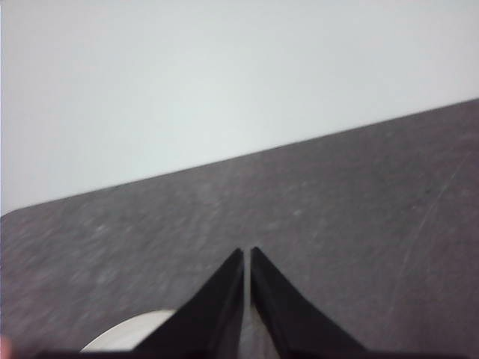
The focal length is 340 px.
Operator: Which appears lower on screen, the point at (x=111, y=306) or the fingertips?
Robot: the point at (x=111, y=306)
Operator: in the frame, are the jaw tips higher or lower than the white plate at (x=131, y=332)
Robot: higher
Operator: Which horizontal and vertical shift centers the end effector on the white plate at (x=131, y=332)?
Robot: 13.5 cm left / 24.2 cm down
